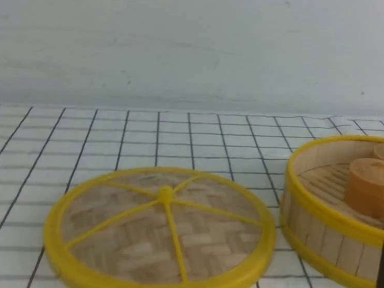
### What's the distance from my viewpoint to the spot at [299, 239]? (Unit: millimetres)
Estimated at 454 millimetres.

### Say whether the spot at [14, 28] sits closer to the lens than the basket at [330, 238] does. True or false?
false

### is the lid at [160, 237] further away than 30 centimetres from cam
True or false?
true

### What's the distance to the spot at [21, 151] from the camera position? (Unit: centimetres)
Around 62 centimetres.

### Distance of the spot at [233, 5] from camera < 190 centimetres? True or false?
true

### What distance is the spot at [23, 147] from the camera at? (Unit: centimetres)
Estimated at 63 centimetres.

